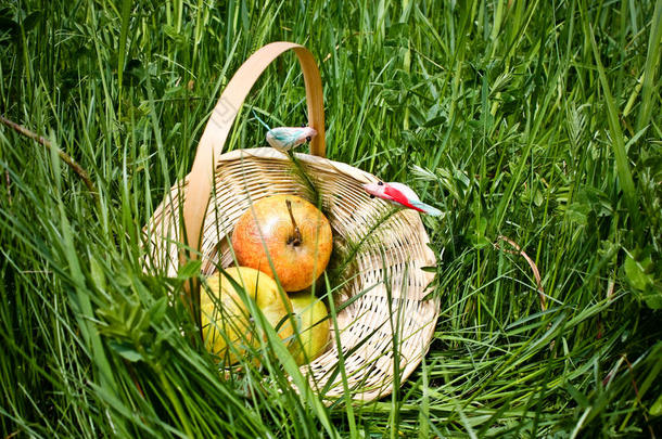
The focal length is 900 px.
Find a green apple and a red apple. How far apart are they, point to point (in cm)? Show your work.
Green apple: pixel (237, 312), depth: about 63.6 cm
Red apple: pixel (284, 240), depth: about 70.2 cm
Difference across the image: about 5.8 cm
Depth difference = 70.2 - 63.6 = 6.6 cm
Straight-line distance = sqrt(difference across the image^2 + depth difference^2) = sqrt(5.8^2 + 6.6^2) = 8.8 cm
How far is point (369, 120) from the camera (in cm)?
75.5
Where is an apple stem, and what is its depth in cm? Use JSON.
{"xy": [296, 230], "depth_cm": 70.2}
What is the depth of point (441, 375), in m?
0.66
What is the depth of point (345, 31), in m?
0.84
